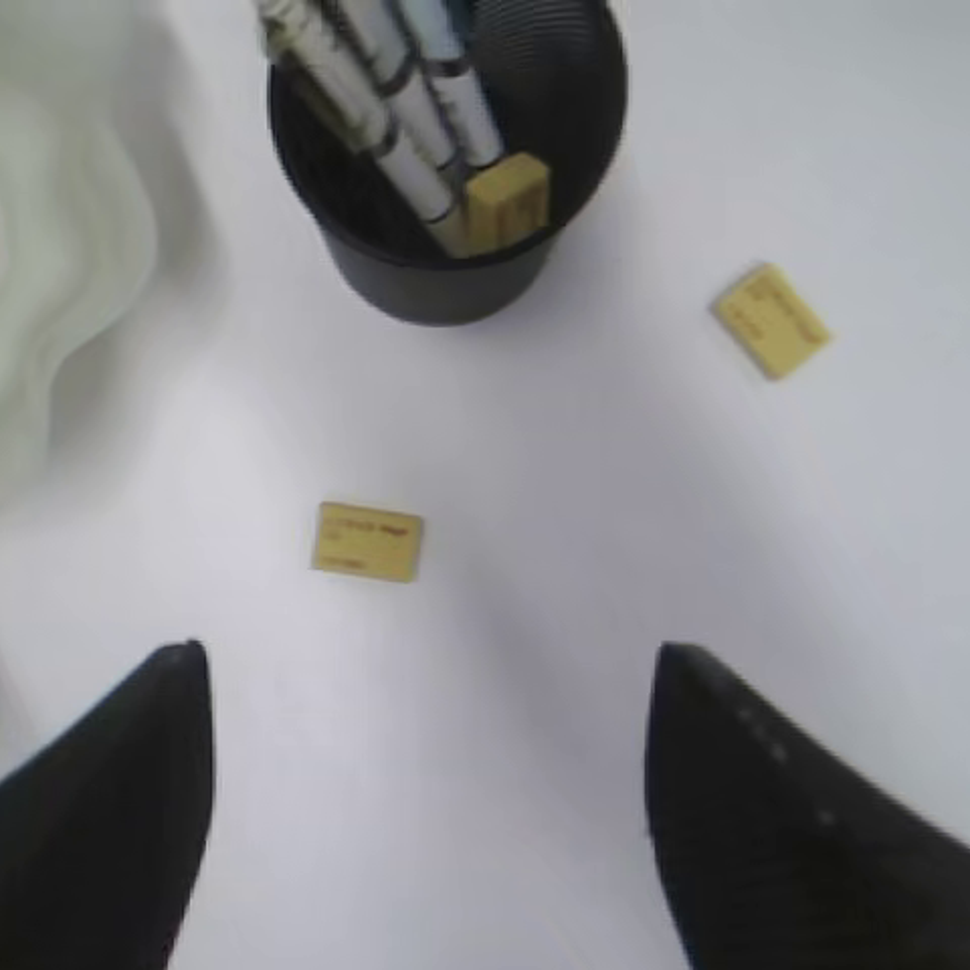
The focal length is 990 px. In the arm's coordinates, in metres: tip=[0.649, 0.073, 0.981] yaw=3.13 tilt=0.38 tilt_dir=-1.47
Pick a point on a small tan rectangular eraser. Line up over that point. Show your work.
Small tan rectangular eraser: pixel (370, 544)
Where the gripper would land: (442, 560)
Gap right in the picture ~ -0.023 m
Gap up in the picture ~ 0.007 m
Picture right, in the arm's axes = (cos(yaw), sin(yaw)) = (cos(3.13), sin(3.13)) = (-1.000, 0.012)
Picture up, in the arm's axes = (-sin(yaw), cos(yaw)) = (-0.012, -1.000)
Move = gap right * picture right + gap up * picture up = -0.023 * (-1.000, 0.012) + 0.007 * (-0.012, -1.000) = (0.023, -0.007) m
Goal = tip + move = (0.649, 0.073) + (0.023, -0.007) = (0.672, 0.066) m
Length of the move = sqrt(0.023**2 + (-0.007)**2) = 0.024 m
Already lined up (within 0.02 m)? 0.024 >= 0.02, so no
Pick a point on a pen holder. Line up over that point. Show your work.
Pen holder: pixel (546, 55)
Where the gripper would land: (442, 560)
Gap right in the picture ~ 0.025 m
Gap up in the picture ~ 0.138 m
Picture right, in the arm's axes = (cos(yaw), sin(yaw)) = (cos(3.13), sin(3.13)) = (-1.000, 0.012)
Picture up, in the arm's axes = (-sin(yaw), cos(yaw)) = (-0.012, -1.000)
Move = gap right * picture right + gap up * picture up = 0.025 * (-1.000, 0.012) + 0.138 * (-0.012, -1.000) = (-0.027, -0.138) m
Goal = tip + move = (0.649, 0.073) + (-0.027, -0.138) = (0.622, -0.065) m
Length of the move = sqrt((-0.027)**2 + (-0.138)**2) = 0.141 m
Already lined up (within 0.02 m)? 0.141 >= 0.02, so no
